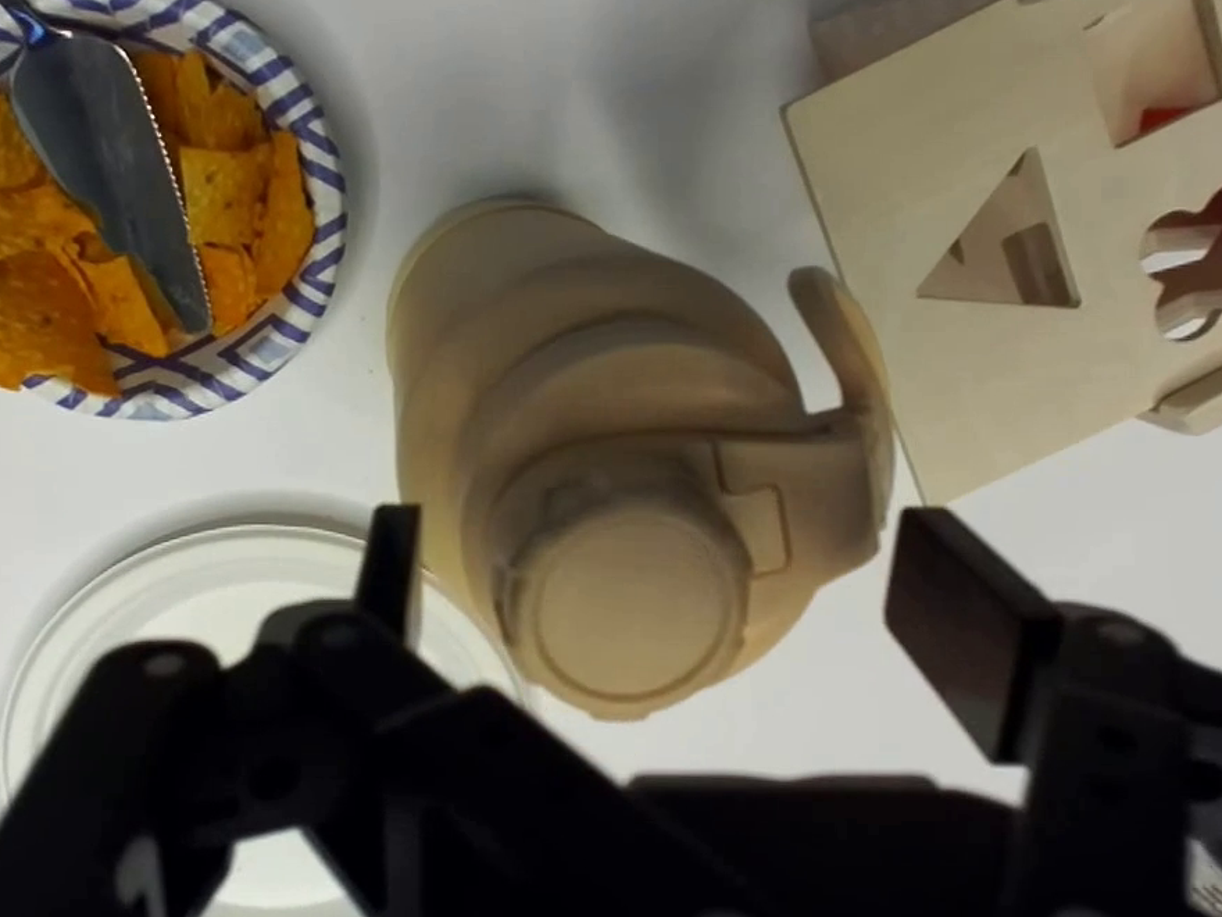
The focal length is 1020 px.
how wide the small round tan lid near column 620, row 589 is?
Just about 39 mm.

